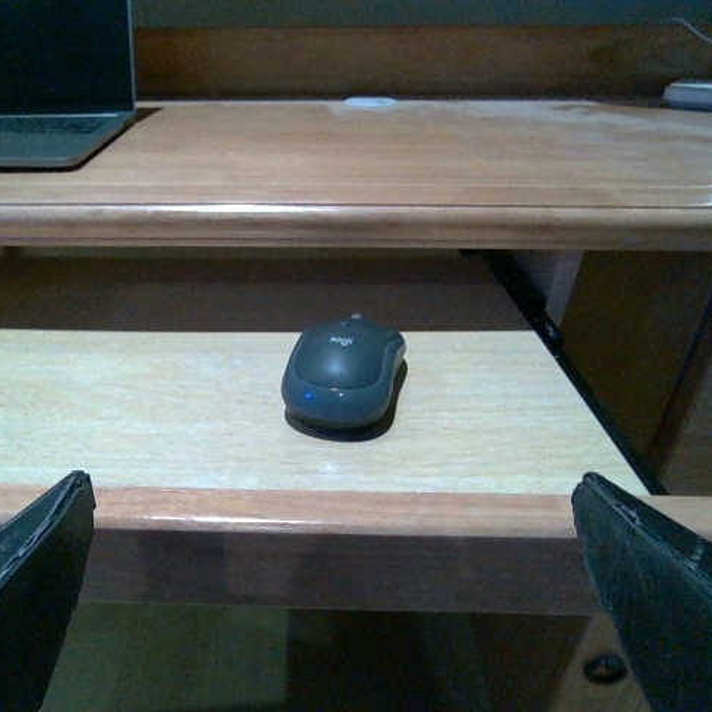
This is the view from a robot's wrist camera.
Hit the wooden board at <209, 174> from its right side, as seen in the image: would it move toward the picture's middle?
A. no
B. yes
A
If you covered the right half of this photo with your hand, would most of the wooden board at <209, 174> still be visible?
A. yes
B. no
A
